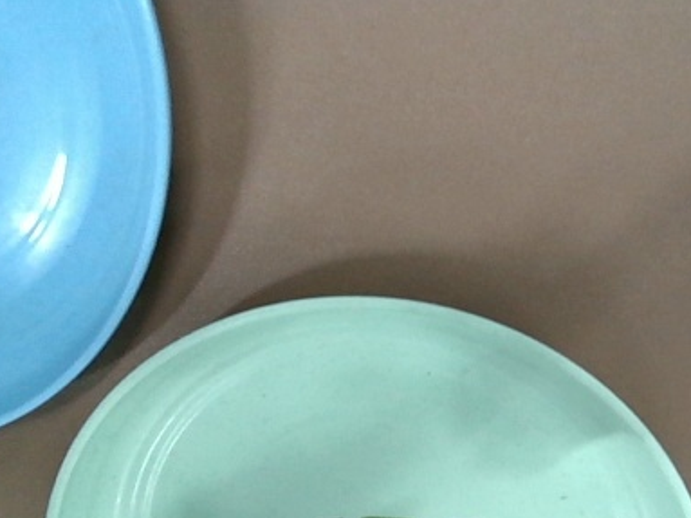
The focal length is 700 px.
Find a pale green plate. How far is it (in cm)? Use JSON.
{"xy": [291, 416], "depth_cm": 21.2}
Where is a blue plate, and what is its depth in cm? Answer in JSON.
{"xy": [15, 100], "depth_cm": 18.9}
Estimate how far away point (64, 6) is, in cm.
17.8
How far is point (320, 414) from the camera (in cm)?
21.2
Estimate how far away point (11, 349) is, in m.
0.205
